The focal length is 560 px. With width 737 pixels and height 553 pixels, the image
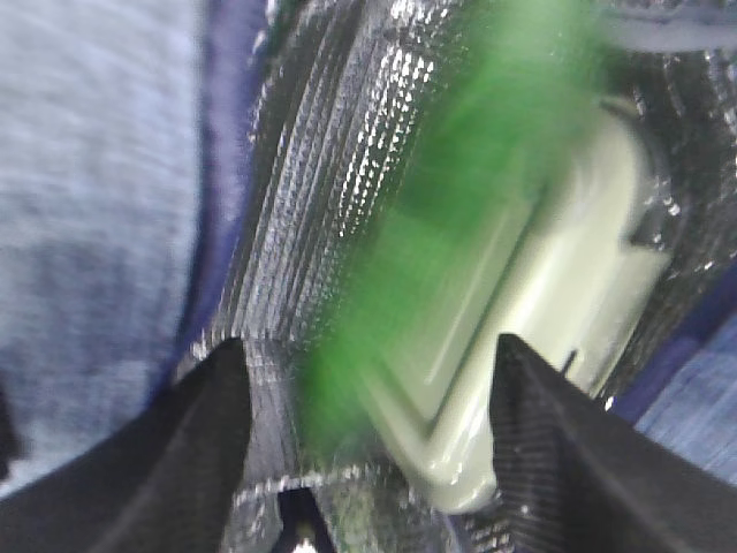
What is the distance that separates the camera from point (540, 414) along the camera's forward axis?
3.43 inches

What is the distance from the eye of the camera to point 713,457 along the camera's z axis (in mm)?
205

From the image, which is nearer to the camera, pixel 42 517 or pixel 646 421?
pixel 42 517

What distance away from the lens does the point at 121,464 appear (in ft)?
0.245

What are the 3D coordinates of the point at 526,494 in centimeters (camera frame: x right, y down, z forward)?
(2.1, 3.2, 7.6)

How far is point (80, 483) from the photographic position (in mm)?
70

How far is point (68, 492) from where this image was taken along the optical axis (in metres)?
0.068

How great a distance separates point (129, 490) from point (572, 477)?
0.180 ft

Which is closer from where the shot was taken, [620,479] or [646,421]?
[620,479]

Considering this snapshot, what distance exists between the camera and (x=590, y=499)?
0.067 m

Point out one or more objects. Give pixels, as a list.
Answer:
- lunch box (553, 289)

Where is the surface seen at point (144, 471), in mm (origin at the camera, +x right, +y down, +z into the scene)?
(-29, 27, 72)

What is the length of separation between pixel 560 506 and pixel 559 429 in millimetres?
19

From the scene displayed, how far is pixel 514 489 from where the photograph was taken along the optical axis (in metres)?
0.083

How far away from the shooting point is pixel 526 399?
0.301 ft
